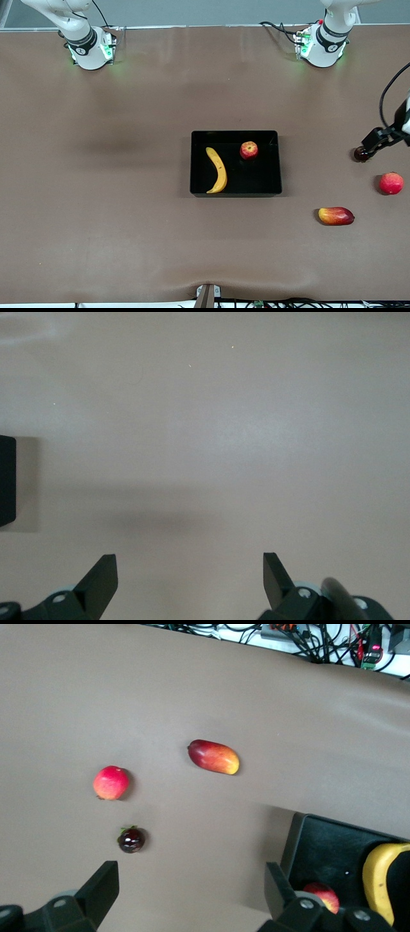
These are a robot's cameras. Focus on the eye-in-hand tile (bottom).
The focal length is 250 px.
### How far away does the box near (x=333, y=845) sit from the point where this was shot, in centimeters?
57.4 cm or so.

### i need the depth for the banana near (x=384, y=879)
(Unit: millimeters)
The banana near (x=384, y=879) sits about 527 mm away.

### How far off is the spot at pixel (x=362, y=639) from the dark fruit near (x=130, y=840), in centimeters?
The distance is about 68.7 cm.

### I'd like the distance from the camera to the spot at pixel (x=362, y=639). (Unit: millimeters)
It's 542 mm away.

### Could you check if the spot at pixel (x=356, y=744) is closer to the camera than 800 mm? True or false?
True.

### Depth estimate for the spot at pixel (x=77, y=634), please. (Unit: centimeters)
62.9 cm or so.

